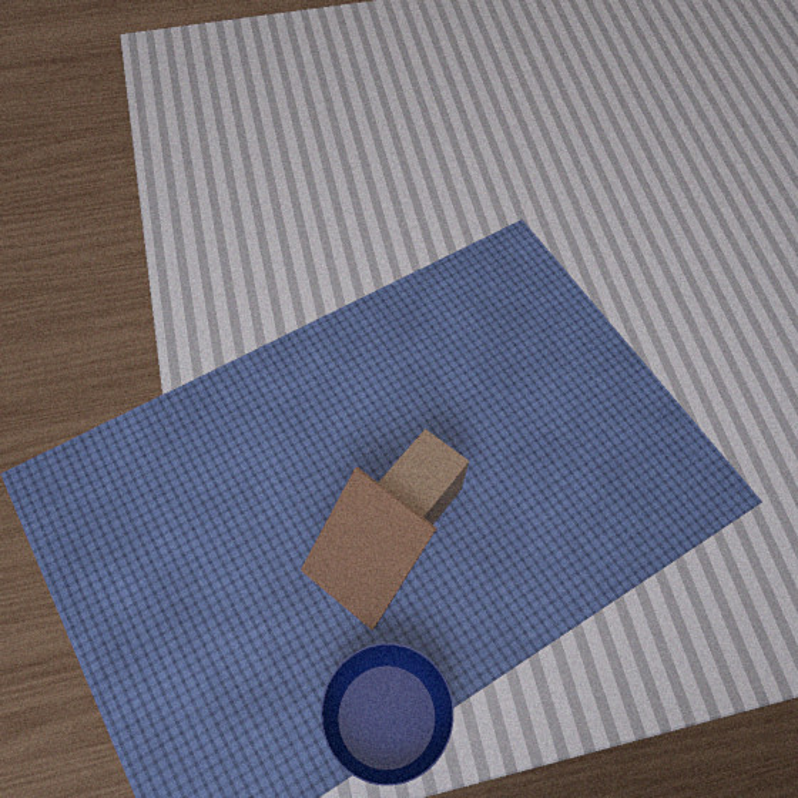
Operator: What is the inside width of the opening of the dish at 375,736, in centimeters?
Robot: 9.7 cm
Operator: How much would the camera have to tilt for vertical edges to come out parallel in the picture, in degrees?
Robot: 63°
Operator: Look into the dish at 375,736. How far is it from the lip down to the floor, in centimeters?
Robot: 3.8 cm
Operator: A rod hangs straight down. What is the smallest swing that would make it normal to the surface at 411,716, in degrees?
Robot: 0°
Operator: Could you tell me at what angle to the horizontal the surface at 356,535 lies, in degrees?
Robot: 49°
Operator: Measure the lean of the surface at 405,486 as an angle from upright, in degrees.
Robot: 90°
